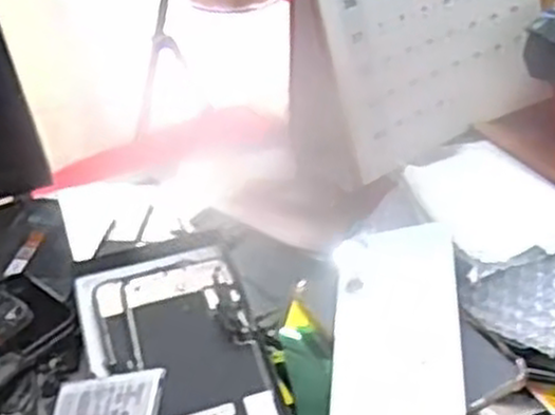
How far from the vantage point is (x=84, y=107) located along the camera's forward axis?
266.1 cm

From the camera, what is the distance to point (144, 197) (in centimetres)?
66.1

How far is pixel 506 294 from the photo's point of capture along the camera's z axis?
496 millimetres

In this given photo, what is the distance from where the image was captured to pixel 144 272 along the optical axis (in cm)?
56.3

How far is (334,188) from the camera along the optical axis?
2.067ft

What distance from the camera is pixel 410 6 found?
1.951 ft

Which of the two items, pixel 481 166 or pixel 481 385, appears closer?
pixel 481 385

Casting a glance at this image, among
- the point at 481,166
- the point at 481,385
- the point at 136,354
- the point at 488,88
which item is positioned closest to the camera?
the point at 481,385

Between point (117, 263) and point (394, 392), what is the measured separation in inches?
8.80

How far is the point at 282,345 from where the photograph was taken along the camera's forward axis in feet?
1.673

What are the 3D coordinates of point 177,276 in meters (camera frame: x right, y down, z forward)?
(-0.065, 0.045, 0.551)

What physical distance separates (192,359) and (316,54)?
23.6 centimetres

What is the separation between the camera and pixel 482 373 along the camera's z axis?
0.450 m

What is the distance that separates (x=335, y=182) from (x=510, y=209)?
0.477ft

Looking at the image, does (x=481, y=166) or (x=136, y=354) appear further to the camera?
(x=481, y=166)

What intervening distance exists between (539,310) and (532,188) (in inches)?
4.14

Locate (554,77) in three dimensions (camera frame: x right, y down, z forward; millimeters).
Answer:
(202, -95, 582)

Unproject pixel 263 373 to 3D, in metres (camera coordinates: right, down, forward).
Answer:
(-0.008, 0.097, 0.486)

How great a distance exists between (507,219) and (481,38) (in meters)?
0.174

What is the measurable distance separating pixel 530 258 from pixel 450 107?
0.583 ft

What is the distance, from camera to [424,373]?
45.8cm

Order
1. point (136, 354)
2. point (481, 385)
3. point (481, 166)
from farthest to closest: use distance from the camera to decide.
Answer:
point (481, 166) > point (136, 354) > point (481, 385)

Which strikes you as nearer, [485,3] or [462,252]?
[462,252]
